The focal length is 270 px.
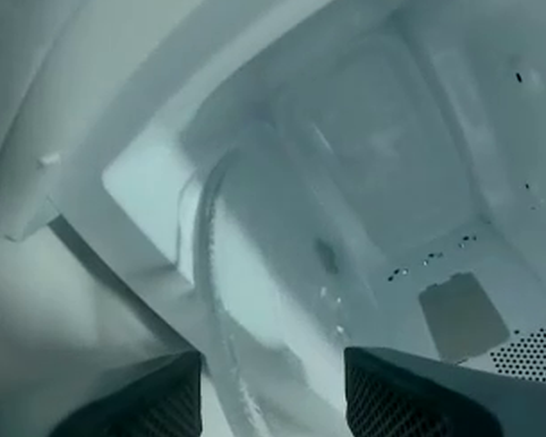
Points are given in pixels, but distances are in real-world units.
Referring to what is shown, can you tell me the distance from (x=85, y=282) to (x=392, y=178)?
1.032ft

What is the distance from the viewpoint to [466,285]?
0.257 m

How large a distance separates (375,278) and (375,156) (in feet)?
0.532

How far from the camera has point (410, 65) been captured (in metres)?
0.248

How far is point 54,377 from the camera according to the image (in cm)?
7.8

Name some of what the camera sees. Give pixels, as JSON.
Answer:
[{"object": "clear glass turntable plate", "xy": [271, 305]}]

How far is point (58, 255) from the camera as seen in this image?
94 millimetres

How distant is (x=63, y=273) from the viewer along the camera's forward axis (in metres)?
0.093

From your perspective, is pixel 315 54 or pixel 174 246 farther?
pixel 315 54

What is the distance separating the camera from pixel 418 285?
0.991ft

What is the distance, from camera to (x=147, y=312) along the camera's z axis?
11.8 centimetres

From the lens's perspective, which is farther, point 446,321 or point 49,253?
point 446,321

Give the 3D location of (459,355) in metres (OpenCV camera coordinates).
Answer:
(0.171, 0.125, 0.204)

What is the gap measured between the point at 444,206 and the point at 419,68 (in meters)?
0.170

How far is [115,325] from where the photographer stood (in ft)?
0.340

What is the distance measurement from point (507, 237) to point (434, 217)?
93 millimetres

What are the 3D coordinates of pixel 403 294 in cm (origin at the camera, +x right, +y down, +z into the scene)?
(16.0, 9.3, 30.6)

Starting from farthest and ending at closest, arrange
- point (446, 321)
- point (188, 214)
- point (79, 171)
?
1. point (446, 321)
2. point (188, 214)
3. point (79, 171)
